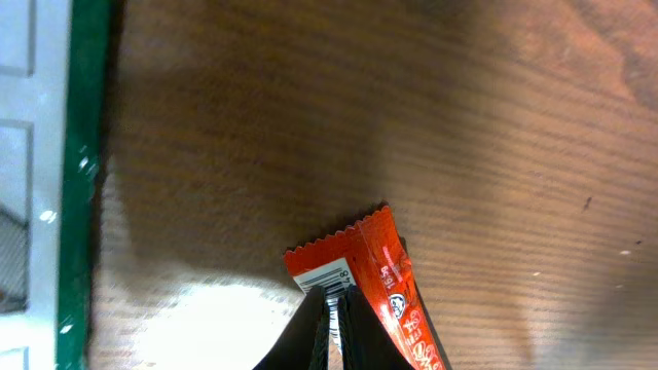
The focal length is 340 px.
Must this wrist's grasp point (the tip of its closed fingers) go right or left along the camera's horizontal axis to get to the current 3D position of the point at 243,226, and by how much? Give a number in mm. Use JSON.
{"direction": "left", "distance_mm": 22}

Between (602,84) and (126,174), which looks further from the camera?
(602,84)

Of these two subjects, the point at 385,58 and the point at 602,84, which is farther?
the point at 602,84

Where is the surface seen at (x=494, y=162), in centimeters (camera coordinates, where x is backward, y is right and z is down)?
(-10.2, 5.0, -0.7)

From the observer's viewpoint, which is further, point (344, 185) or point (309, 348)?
point (344, 185)

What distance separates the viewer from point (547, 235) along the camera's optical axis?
0.394 feet

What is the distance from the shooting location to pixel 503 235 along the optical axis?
0.374 ft

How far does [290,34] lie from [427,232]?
0.07 metres

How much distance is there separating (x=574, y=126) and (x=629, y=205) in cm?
4.9

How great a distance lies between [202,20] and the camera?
0.07 m

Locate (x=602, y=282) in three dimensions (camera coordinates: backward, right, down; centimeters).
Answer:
(-13.9, 11.4, 4.1)

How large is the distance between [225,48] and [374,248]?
65 millimetres

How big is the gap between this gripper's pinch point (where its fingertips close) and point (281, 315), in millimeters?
16

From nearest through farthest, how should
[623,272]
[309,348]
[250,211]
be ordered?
[309,348], [250,211], [623,272]

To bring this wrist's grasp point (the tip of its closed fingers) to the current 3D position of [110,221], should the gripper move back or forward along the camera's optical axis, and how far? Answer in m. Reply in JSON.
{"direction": "back", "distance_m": 0.017}

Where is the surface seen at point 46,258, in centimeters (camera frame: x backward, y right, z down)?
(-6.7, -5.8, 1.5)

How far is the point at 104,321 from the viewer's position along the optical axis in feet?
0.28

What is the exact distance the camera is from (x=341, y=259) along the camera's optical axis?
95 mm

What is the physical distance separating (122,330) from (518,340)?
0.14 meters

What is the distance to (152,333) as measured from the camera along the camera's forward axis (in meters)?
0.09

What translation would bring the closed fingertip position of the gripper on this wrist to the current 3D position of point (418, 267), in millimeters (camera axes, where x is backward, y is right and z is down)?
(-14, 29, -7)

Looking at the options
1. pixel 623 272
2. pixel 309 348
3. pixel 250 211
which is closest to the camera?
pixel 309 348

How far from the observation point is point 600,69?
101mm

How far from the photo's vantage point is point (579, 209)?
120 millimetres

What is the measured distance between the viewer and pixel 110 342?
8.9cm

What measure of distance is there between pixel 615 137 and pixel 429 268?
0.08 m

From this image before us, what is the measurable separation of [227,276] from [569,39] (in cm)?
11.7
